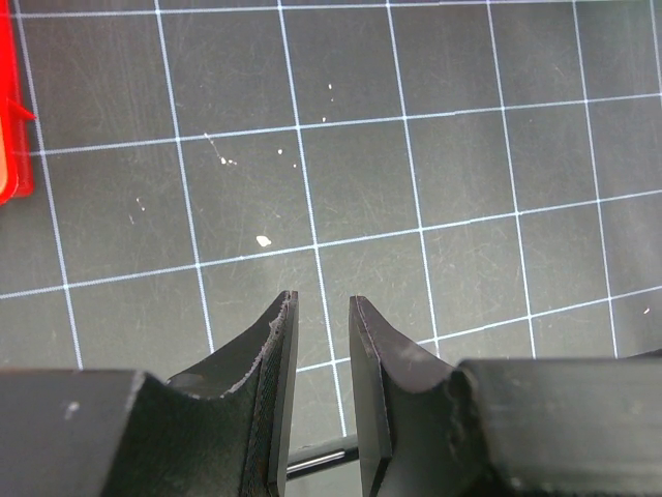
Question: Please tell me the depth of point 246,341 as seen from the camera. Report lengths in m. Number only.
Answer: 0.096

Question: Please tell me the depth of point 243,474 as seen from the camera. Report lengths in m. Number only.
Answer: 0.065

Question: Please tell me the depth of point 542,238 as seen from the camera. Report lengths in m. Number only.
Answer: 0.425

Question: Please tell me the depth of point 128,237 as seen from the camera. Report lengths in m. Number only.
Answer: 0.335

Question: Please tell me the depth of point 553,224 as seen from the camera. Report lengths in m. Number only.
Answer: 0.428

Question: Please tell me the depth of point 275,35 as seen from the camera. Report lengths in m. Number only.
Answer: 0.360

